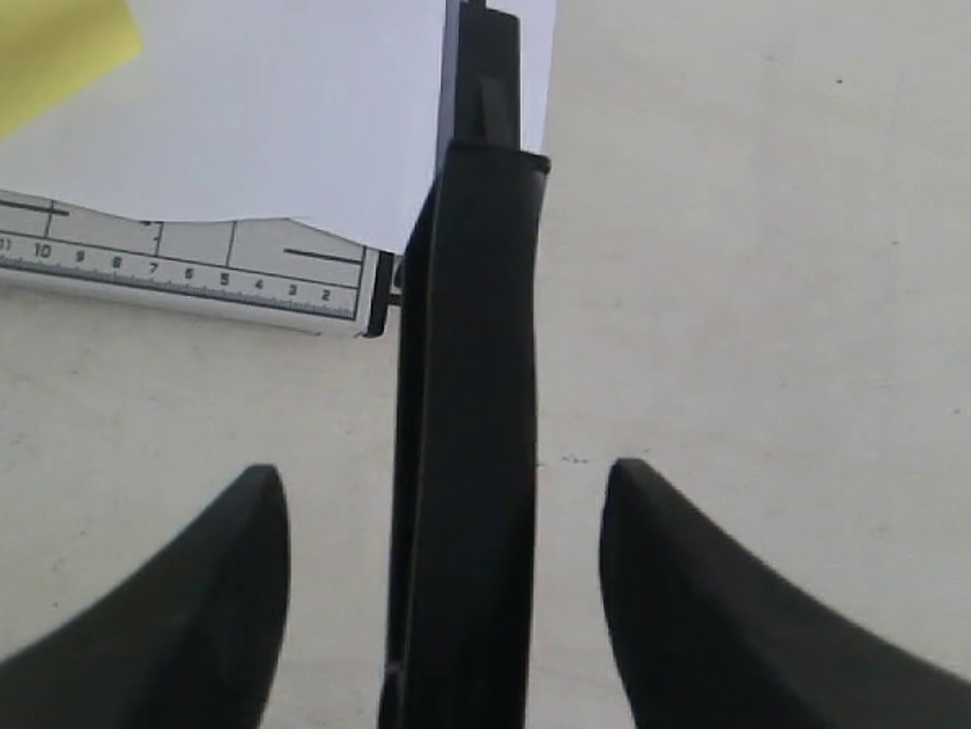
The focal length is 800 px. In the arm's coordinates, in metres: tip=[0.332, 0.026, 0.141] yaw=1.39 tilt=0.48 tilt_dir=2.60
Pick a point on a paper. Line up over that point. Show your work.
Paper: at (30, 21)
Going straight down, the gripper lands at: (443, 522)
Gap right in the image ≈ -0.086 m
Gap up in the image ≈ 0.105 m
Image right, in the arm's axes = (cos(yaw), sin(yaw)) = (cos(1.39), sin(1.39)) = (0.180, 0.984)
Image up, in the arm's axes = (-sin(yaw), cos(yaw)) = (-0.984, 0.180)
Move = gap right × image right + gap up × image up = -0.086 × (0.180, 0.984) + 0.105 × (-0.984, 0.180) = (-0.119, -0.066) m
Target = tip + move = (0.332, 0.026) + (-0.119, -0.066) = (0.213, -0.040) m
Length of the move = √((-0.119)² + (-0.066)²) = 0.136 m
Lined up to begin with (within 0.02 m)? 0.136 ≥ 0.02, so no
